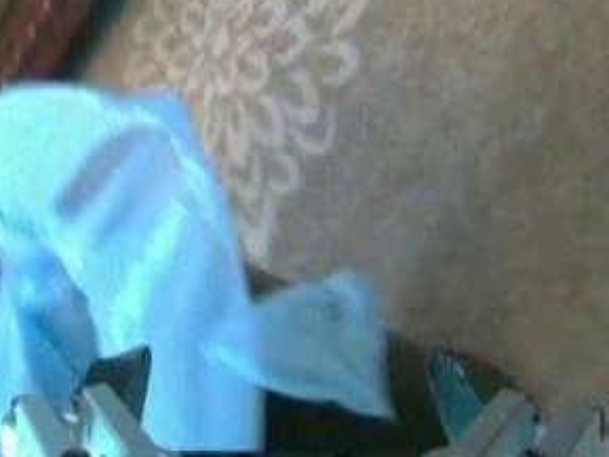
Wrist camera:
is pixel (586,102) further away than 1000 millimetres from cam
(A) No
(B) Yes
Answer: (A) No
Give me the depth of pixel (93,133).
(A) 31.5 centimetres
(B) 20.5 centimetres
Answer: (A) 31.5 centimetres
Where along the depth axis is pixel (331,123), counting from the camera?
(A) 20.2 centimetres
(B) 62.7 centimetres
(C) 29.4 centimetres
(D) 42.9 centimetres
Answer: (B) 62.7 centimetres
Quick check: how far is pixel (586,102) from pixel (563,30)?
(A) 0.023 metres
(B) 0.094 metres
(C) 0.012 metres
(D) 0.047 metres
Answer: (D) 0.047 metres
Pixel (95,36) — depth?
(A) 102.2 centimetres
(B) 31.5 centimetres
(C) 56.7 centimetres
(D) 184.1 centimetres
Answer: (A) 102.2 centimetres
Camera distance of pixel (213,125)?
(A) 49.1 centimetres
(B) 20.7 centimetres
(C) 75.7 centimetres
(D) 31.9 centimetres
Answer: (C) 75.7 centimetres
